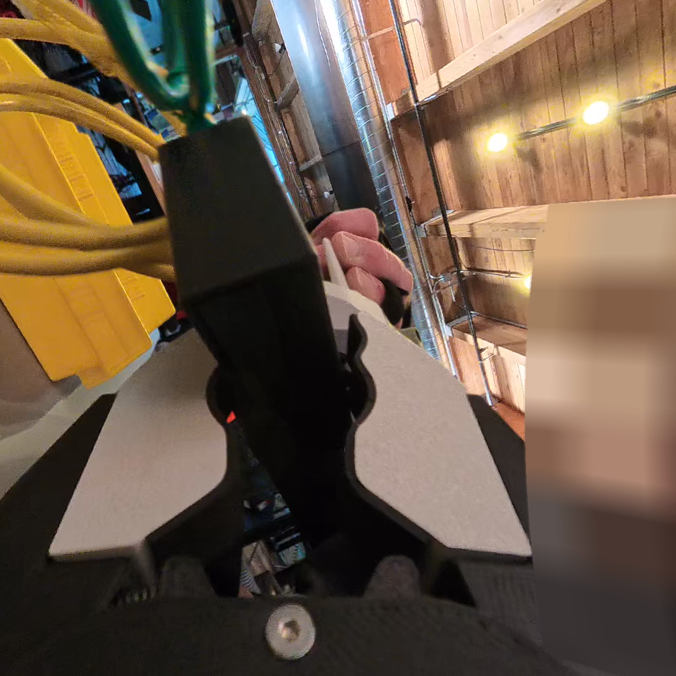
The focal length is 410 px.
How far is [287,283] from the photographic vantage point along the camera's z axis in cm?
7.8

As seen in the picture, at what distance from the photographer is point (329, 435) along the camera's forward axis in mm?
114

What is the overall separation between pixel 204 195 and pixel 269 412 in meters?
0.053

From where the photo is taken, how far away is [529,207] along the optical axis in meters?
3.643

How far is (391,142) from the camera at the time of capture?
4.145 meters

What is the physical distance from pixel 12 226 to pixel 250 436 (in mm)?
76

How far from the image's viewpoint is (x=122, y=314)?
348 millimetres

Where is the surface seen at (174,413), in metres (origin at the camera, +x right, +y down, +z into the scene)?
(-0.035, 0.016, 0.082)

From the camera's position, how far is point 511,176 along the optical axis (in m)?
3.710

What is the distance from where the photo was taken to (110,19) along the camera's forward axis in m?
0.075

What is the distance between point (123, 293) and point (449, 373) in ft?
1.072

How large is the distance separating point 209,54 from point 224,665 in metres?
0.114

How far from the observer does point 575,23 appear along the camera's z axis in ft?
9.000

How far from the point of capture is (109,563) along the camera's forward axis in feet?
0.183

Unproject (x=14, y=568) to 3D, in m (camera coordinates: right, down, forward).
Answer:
(-0.047, 0.033, 0.053)

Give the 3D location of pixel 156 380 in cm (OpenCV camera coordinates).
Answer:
(-4.3, 1.0, 9.1)
